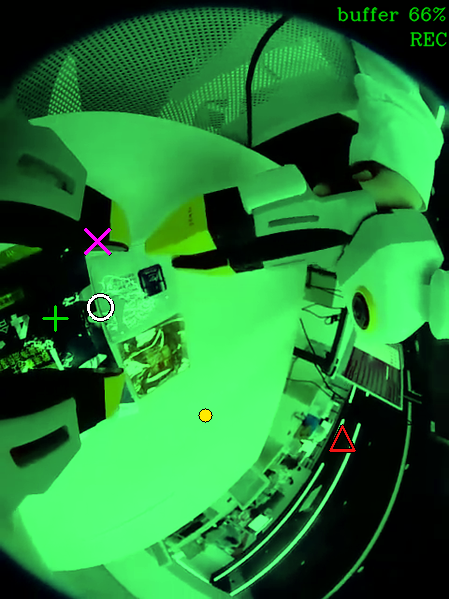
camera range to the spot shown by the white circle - 12 centimetres
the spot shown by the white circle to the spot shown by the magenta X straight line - 6 centimetres
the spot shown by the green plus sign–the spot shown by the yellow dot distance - 24 centimetres
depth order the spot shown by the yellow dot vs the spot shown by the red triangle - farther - The spot shown by the red triangle
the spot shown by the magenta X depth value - 7 centimetres
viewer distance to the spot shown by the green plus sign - 9 centimetres
